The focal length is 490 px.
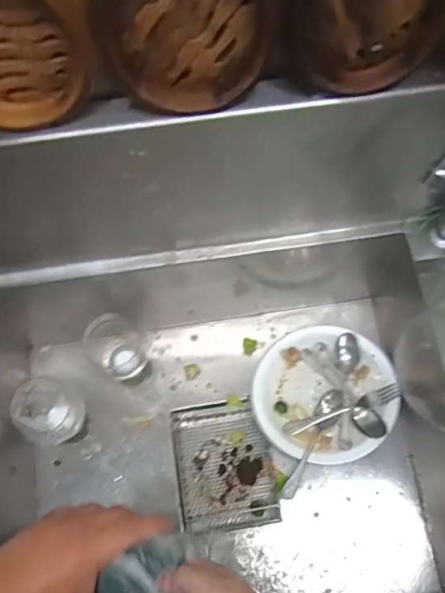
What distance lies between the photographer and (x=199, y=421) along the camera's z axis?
0.846 meters

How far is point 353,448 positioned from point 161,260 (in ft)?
1.343

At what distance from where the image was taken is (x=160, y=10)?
1.478 feet

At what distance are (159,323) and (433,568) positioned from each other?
60.5cm

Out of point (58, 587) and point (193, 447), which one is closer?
point (58, 587)

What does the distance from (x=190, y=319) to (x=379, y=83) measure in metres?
0.505

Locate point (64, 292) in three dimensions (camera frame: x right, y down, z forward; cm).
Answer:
(-26.7, 0.4, 87.0)

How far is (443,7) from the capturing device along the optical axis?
17.50 inches

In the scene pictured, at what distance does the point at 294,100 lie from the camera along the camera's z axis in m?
0.509

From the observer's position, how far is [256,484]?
2.585ft

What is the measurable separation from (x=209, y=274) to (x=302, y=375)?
0.804ft

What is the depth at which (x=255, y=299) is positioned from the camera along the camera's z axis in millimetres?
875

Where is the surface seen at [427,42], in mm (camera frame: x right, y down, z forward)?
(180, -212, 468)

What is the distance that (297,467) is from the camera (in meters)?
0.723

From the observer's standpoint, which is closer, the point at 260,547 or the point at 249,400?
the point at 260,547

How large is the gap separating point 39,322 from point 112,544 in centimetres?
53.4

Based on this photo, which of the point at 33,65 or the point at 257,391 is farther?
the point at 257,391

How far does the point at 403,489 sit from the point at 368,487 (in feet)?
0.176

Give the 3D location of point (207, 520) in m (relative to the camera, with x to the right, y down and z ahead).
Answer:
(-0.026, 0.376, 0.756)

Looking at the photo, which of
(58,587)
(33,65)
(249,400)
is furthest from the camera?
(249,400)

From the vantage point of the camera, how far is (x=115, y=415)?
0.806 m

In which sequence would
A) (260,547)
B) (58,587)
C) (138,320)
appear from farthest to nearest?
1. (138,320)
2. (260,547)
3. (58,587)

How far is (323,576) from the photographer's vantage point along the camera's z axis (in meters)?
0.672
